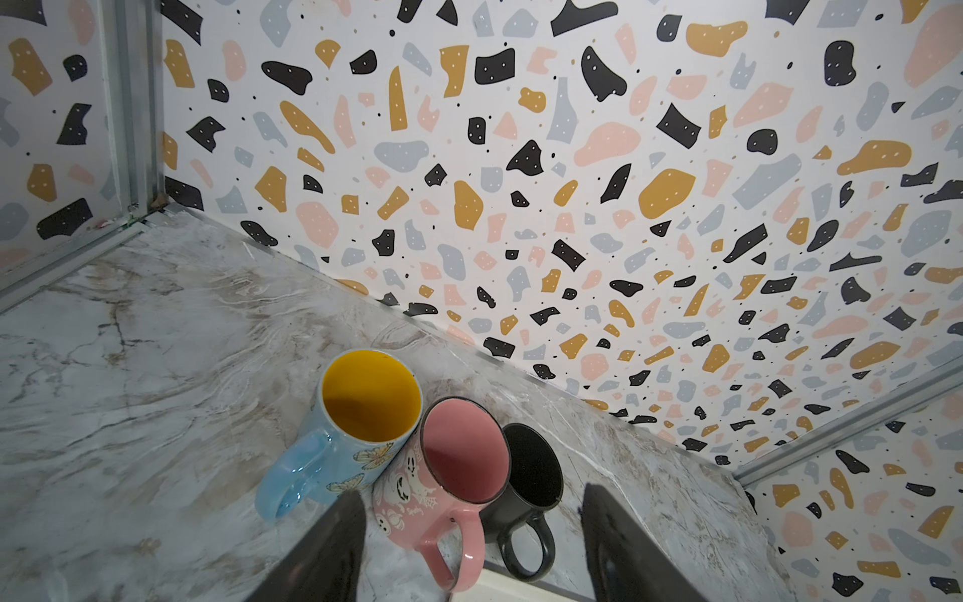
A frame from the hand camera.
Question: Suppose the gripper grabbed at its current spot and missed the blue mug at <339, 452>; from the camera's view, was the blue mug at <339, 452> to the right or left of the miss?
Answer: Left

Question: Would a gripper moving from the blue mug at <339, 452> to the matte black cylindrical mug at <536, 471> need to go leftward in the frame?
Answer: No

